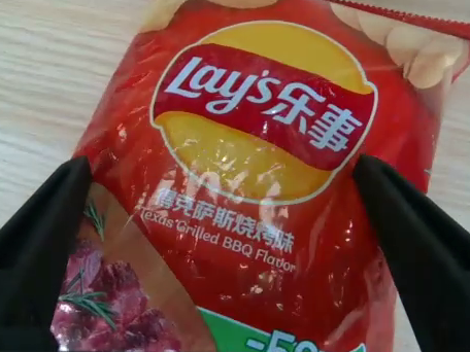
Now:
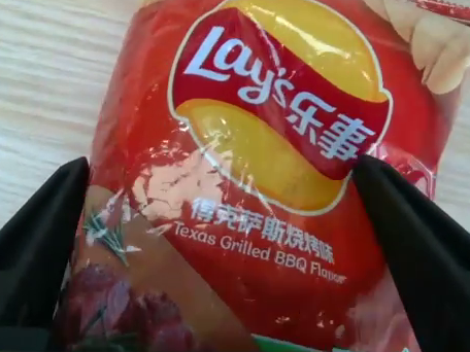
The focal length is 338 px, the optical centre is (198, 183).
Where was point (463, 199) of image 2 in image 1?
[462, 201]
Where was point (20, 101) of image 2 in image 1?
[44, 110]
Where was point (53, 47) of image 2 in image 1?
[75, 66]
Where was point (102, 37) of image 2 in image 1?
[118, 56]
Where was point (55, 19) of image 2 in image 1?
[78, 42]
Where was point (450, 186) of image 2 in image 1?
[449, 188]
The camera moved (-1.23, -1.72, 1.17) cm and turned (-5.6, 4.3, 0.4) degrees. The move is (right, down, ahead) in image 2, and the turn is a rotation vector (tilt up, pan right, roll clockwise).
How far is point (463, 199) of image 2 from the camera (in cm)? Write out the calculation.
Match in image 1: (462, 201)
Lens distortion: small
Corrected for the turn = (462, 201) rotated by (5.6, -4.3, -0.4) degrees = (423, 166)
Disparity in x = 423 - 463 = -40 px
Pixels from centre = 423 - 198 = 225 px
Depth = (focal length * move right - pixels from centre * move ahead) / disparity = (338 * (-1.23) - 225 * 1.17) / (-40) = (-415.74 - 263.25) / (-40) = -678.99 / (-40) = 17.0 cm
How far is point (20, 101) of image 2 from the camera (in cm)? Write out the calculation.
Match in image 1: (44, 110)
Lens distortion: small
Corrected for the turn = (44, 110) rotated by (5.6, -4.3, -0.4) degrees = (7, 72)
Disparity in y = 72 - 101 = -29 px
Pixels from centre = 72 - 183 = -111 px
Depth = (focal length * move down - pixels from centre * move ahead) / disparity = (338 * (-1.72) - (-111) * 1.17) / (-29) = (-581.36 - (-129.87)) / (-29) = -451.49 / (-29) = 15.6 cm
